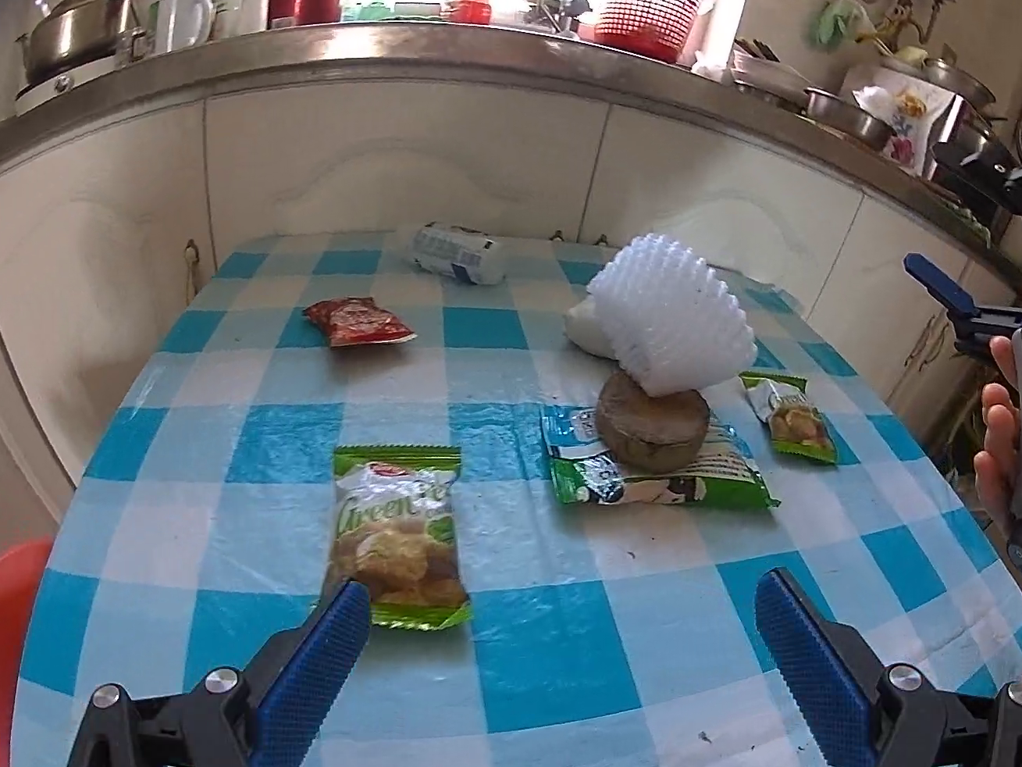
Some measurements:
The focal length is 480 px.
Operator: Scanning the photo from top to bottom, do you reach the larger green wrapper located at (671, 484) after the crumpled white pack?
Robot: yes
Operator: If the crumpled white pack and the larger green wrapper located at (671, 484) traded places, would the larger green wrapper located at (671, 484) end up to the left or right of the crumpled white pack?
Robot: left
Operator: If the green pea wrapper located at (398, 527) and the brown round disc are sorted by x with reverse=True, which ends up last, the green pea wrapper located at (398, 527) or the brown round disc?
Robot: the green pea wrapper
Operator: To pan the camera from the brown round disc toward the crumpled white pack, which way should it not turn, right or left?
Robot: right
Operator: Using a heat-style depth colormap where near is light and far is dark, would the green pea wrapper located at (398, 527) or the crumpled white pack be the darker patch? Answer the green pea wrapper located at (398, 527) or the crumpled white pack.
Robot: the crumpled white pack
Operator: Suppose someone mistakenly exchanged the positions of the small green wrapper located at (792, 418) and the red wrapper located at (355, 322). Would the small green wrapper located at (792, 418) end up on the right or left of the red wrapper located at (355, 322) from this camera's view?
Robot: left
